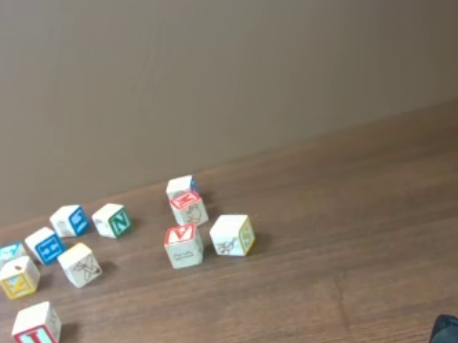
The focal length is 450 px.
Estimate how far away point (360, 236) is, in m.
0.41
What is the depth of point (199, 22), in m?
0.56
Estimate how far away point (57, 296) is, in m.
0.46
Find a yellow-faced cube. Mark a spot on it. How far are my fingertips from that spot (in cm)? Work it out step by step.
Where the fingertips would meet: at (211, 336), depth ≈ 9.5 cm
Yellow-faced cube: at (18, 274), depth ≈ 47.6 cm
Ahead = object depth - fingertip depth = 47.6 - 9.5 = 38.1 cm
Right of the fingertips ≈ -20.6 cm
Down from the fingertips ≈ 7.5 cm
Total distance = sqrt(ahead^2 + right^2 + down^2) = sqrt(38.1^2 + (-20.6)^2 + 7.5^2) = 44.0 cm
